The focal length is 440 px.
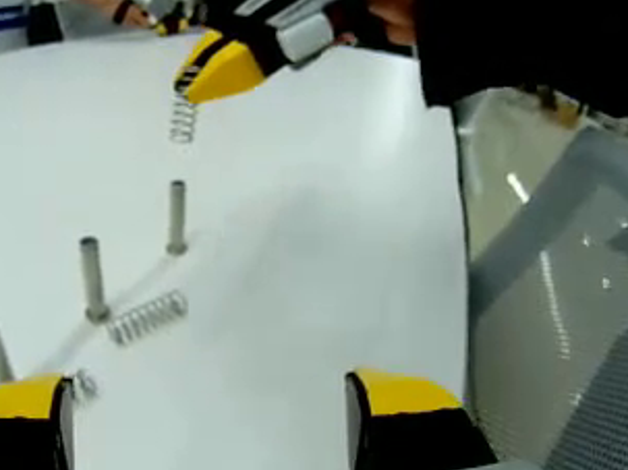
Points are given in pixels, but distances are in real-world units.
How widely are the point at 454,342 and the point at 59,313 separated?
268 mm

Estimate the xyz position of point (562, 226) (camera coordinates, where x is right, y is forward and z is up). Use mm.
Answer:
(202, 314, -1)

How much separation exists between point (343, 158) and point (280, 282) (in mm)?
278

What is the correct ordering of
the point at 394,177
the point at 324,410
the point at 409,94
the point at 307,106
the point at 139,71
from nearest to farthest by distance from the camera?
the point at 324,410 < the point at 394,177 < the point at 307,106 < the point at 139,71 < the point at 409,94

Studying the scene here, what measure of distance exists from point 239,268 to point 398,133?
451mm

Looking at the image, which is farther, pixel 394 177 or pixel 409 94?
pixel 409 94

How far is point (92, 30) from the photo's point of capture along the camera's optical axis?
1246mm

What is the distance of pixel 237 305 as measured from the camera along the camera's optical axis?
29.3 centimetres

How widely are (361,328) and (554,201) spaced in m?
0.19

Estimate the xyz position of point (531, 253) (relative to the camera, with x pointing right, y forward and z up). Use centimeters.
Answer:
(18.4, 33.7, -2.1)

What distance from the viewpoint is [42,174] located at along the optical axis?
38.9cm

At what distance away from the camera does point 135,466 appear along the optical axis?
0.581ft

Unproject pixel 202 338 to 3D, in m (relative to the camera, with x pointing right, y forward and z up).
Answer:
(-0.066, 0.260, -0.065)

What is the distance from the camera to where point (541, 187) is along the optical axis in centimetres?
33.9

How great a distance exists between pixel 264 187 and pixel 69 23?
4.067ft

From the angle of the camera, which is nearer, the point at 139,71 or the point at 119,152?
the point at 119,152

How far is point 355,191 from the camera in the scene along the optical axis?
0.48 meters

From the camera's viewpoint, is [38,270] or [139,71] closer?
[38,270]

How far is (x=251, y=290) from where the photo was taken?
310 millimetres

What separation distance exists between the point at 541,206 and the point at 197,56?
29.3 cm

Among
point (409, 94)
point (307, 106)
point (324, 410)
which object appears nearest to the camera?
point (324, 410)

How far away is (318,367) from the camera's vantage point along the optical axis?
0.26m

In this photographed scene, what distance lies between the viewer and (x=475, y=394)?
29.8 cm
